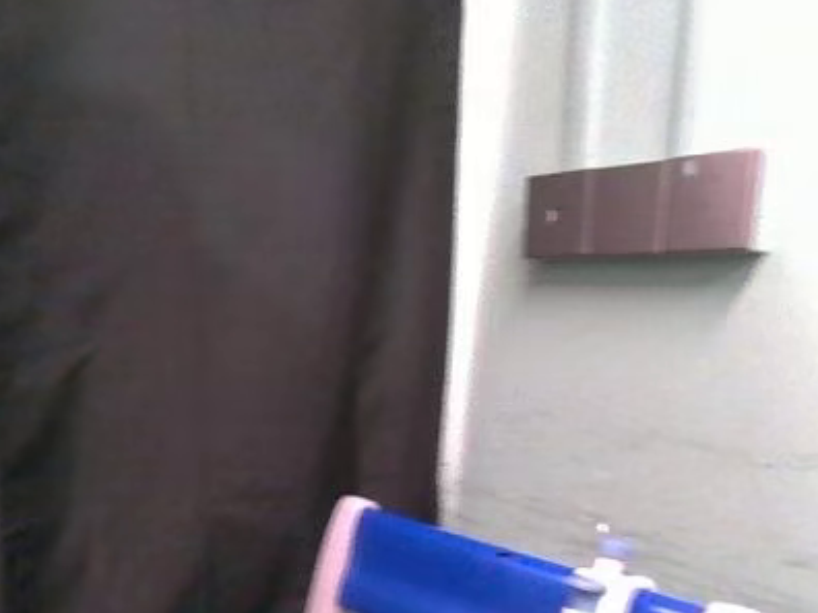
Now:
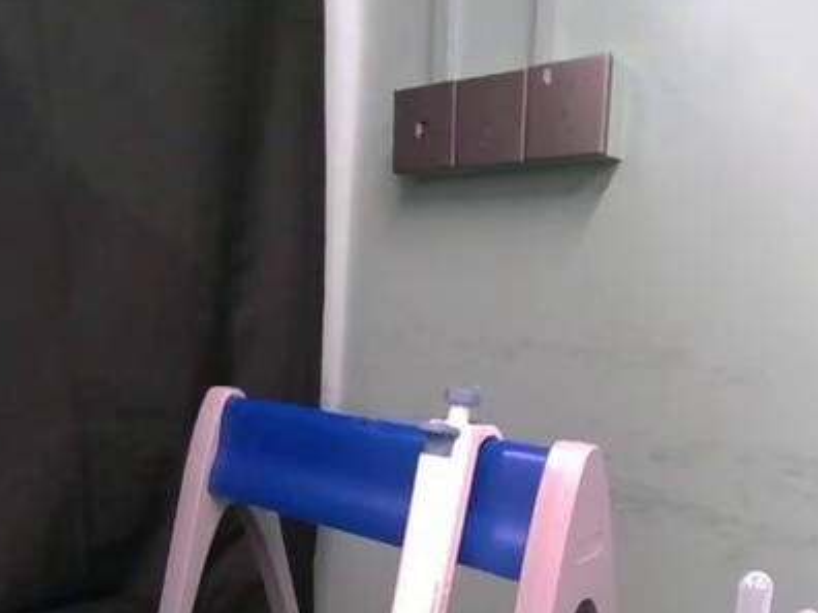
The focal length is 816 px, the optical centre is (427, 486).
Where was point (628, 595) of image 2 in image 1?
out of view
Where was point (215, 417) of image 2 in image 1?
[347, 529]
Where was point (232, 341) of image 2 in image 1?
[358, 420]
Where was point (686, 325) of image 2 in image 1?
out of view
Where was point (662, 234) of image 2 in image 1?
[809, 332]
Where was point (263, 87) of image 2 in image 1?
[397, 176]
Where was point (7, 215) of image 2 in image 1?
[152, 308]
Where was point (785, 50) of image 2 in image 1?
out of view
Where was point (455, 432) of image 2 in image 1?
[602, 589]
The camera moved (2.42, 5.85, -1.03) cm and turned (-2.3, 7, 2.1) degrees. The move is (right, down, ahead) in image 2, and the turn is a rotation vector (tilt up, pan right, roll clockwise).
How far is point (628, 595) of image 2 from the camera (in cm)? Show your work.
Same point in image 1: out of view, so can't triangulate
Depth ≈ 85.3 cm
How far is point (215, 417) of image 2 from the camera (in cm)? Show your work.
Same point in image 1: (347, 529)
Lens distortion: small
Corrected for the turn = (347, 529) rotated by (2.3, -7, -2.1) degrees = (246, 501)
Parallax in y = 501 − 417 = 84 px
Pixels from centre = 501 − 486 = 15 px
Depth = (focal length × move down − pixels from centre × move ahead) / parallax = (816 × 5.85 − 15 × (-1.03)) / 84 = (4773.6 − (-15.45)) / 84 = 4789.05 / 84 = 57.0 cm
